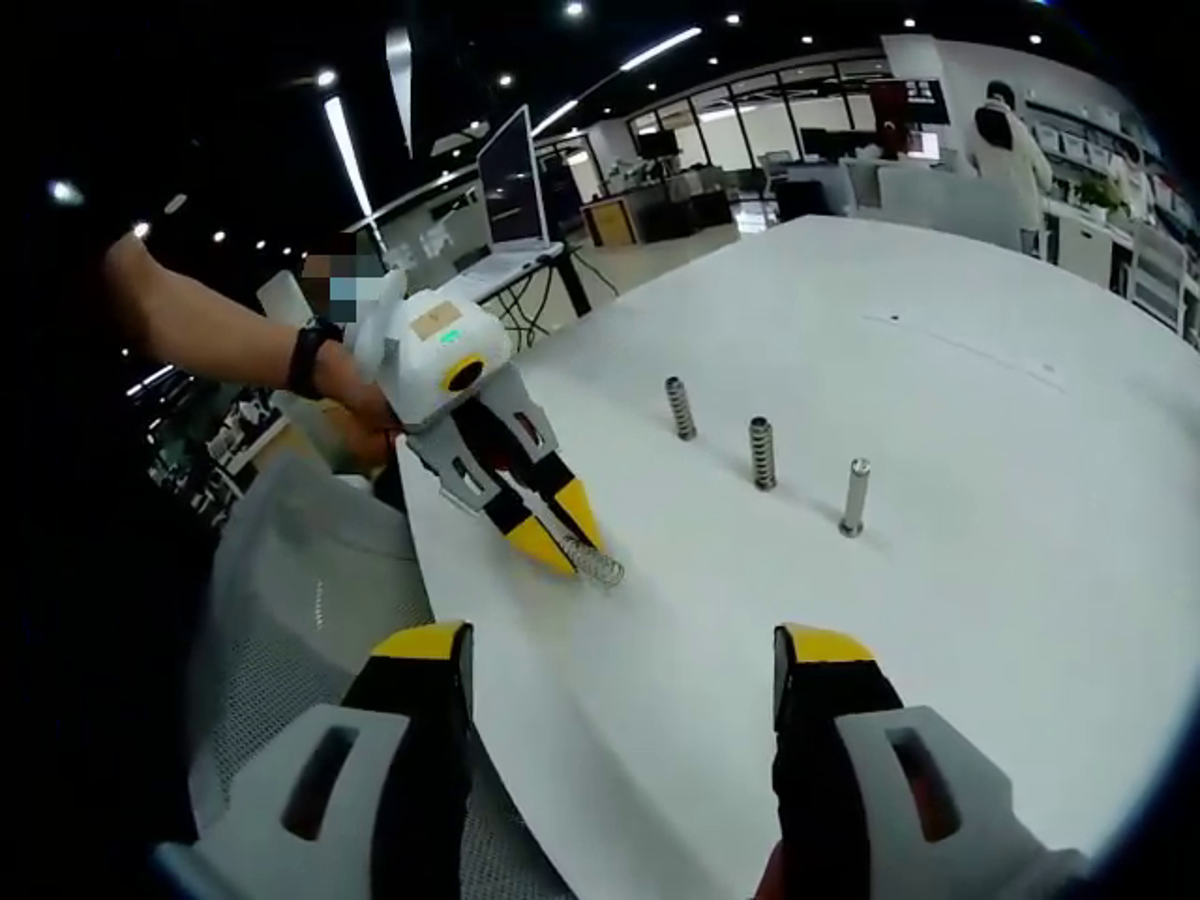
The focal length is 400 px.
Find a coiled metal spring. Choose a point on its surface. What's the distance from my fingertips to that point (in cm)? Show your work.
Where the fingertips would meet: pixel (628, 640), depth ≈ 12.5 cm
Coiled metal spring: pixel (585, 557), depth ≈ 23.5 cm
Ahead = object depth - fingertip depth = 23.5 - 12.5 = 11.0 cm
Right of the fingertips ≈ -2.3 cm
Down from the fingertips ≈ -0.2 cm
Straight-line distance = √(ahead² + right² + down²) = √(11.0² + (-2.3)² + (-0.2)²) = 11.2 cm
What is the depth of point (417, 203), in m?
4.41
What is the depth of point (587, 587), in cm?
26.3
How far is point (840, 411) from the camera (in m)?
0.31
